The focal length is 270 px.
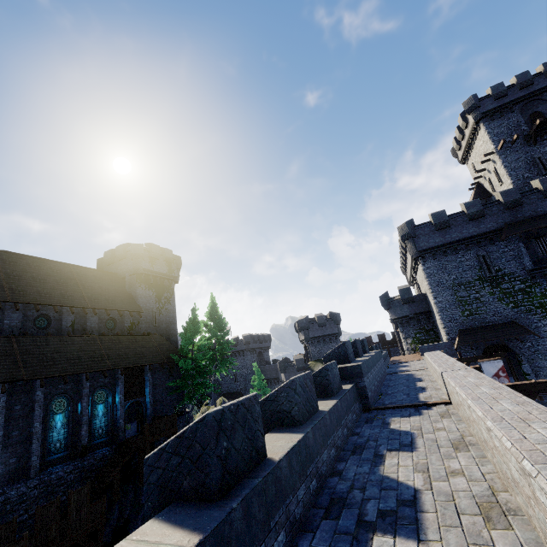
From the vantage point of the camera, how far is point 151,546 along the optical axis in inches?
103

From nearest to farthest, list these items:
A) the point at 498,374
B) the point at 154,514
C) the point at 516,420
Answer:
1. the point at 154,514
2. the point at 516,420
3. the point at 498,374

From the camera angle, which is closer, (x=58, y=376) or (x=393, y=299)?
(x=58, y=376)

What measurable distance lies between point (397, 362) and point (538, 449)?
2427 cm

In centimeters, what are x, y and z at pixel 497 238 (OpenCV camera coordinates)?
(2154, -334, 2636)

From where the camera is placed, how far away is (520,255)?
83.1 feet

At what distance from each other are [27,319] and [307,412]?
84.4 ft

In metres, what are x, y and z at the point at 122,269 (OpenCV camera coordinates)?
(-18.39, -0.47, 33.34)

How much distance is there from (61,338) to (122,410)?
7.86 m

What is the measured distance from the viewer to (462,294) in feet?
87.6

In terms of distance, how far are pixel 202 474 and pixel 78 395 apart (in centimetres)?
2353

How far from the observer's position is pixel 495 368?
16516 mm

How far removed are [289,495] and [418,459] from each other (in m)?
3.31

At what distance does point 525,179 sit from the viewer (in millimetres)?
30906

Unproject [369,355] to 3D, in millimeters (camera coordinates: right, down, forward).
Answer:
(5186, 4448, 14750)

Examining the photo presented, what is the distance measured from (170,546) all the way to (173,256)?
3854cm

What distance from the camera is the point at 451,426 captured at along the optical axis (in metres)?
7.20

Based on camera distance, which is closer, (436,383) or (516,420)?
(516,420)

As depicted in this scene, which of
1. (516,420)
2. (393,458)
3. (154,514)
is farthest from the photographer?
(393,458)

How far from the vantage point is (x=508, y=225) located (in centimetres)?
2578

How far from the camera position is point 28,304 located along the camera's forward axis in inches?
875

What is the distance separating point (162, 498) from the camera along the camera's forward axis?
3.55 metres

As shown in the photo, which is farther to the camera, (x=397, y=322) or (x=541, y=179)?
(x=397, y=322)
